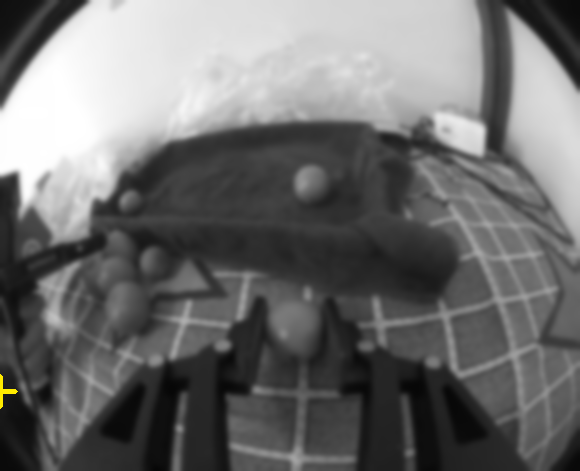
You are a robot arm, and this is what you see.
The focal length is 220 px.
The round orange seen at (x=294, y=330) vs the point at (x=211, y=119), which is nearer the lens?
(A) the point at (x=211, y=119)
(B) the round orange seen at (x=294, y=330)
B
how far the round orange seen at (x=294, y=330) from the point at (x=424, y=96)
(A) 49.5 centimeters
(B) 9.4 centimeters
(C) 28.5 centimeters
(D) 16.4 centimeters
A
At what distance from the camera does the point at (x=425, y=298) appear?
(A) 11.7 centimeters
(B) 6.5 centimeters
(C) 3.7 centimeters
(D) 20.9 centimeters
A
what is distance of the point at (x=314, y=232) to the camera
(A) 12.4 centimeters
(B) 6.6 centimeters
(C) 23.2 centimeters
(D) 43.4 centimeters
A
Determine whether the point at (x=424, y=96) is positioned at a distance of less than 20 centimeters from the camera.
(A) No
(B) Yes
A
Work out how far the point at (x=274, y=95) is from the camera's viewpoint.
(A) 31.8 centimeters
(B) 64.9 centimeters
A
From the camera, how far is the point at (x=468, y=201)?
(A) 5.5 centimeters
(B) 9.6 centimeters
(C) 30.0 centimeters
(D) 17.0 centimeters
D
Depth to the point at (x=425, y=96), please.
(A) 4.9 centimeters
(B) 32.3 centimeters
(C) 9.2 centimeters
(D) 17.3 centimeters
B
